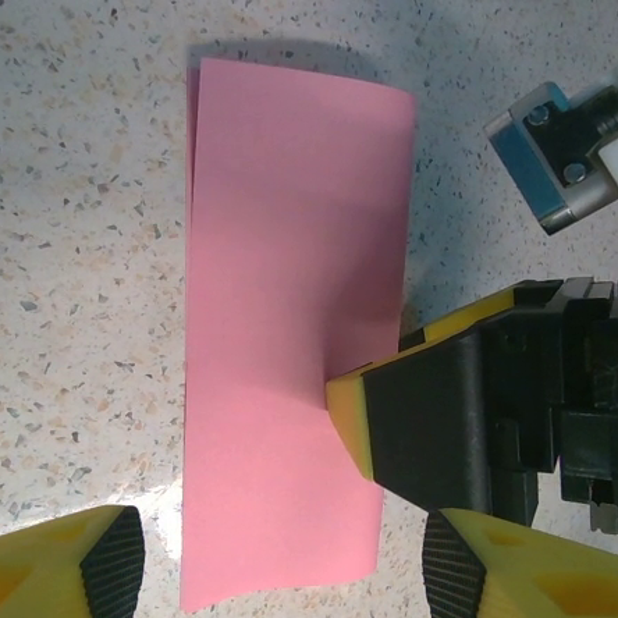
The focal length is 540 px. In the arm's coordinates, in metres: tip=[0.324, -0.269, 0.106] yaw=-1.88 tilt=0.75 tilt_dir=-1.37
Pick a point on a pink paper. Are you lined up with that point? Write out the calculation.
Pink paper: at (298, 173)
Spot straight below the gripper: (90, 412)
Error right in the picture ≈ 0.079 m
Error up in the picture ≈ 0.079 m
Picture right, in the arm's axes = (cos(yaw), sin(yaw)) = (cos(-1.88), sin(-1.88)) = (-0.304, -0.953)
Picture up, in the arm's axes = (-sin(yaw), cos(yaw)) = (0.953, -0.304)
Move = error right * picture right + error up * picture up = 0.079 * (-0.304, -0.953) + 0.079 * (0.953, -0.304) = (0.051, -0.099) m
Target = tip + move = (0.324, -0.269) + (0.051, -0.099) = (0.375, -0.368) m
Distance to move = sqrt(0.051^2 + (-0.099)^2) = 0.111 m
Lined up (within 0.02 m)? 0.111 >= 0.02, so no
